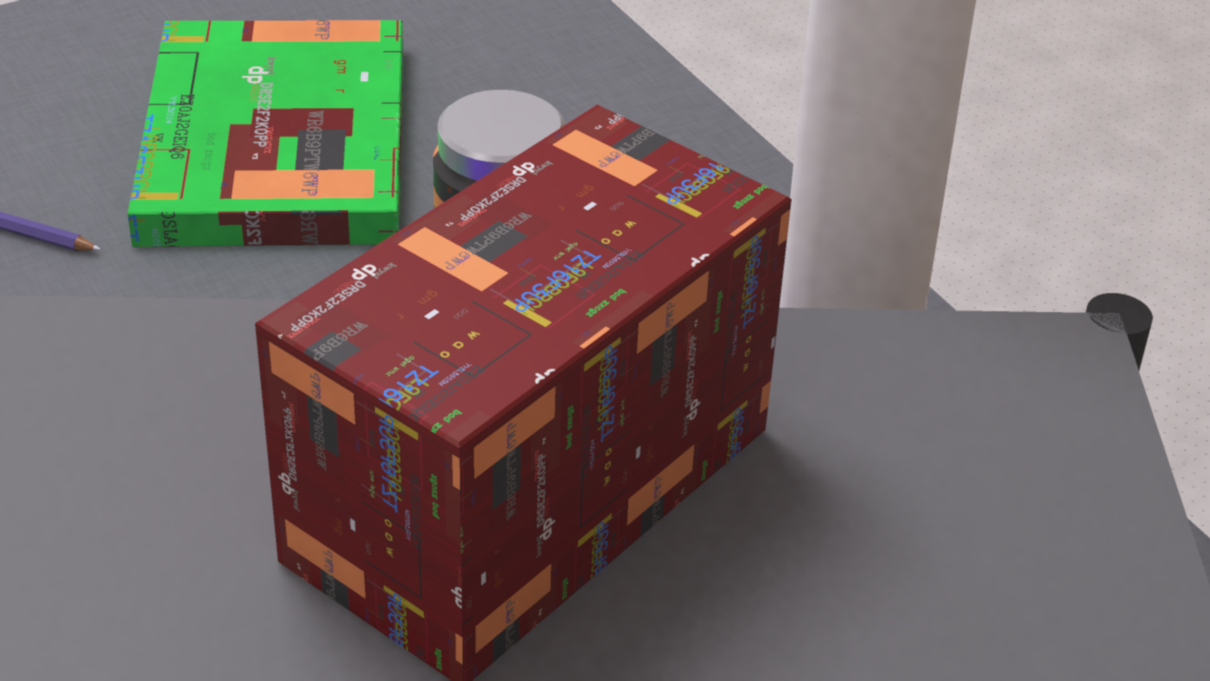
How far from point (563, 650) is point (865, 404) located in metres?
0.123

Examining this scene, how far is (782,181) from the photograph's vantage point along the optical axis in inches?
44.15

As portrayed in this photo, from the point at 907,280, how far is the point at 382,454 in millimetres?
283

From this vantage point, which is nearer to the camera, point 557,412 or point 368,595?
point 557,412

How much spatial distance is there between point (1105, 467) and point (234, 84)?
0.700 metres

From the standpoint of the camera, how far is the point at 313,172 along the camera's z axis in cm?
107.5

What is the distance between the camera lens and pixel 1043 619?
50.7 centimetres

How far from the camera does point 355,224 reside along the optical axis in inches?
41.57

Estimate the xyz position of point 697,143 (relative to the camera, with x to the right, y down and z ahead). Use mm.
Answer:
(51, -109, 1147)

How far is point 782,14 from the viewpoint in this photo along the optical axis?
256.7 cm

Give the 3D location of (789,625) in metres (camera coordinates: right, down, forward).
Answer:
(0.045, 0.069, 0.502)

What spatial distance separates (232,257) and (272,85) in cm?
12.9

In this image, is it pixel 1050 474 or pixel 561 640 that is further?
pixel 1050 474

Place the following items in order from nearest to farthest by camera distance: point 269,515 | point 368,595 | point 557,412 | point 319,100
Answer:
point 557,412 < point 368,595 < point 269,515 < point 319,100

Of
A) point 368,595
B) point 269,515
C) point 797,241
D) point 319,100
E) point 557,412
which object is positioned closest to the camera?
point 557,412

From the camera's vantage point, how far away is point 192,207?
3.438 ft

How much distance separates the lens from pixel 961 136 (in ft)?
7.776

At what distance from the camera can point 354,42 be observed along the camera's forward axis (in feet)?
3.852

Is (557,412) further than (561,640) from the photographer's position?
No

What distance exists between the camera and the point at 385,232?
3.480 feet

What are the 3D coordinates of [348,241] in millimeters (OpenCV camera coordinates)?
(-132, -51, 1063)

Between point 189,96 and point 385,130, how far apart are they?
0.112m

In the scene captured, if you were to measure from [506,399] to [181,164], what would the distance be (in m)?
0.671
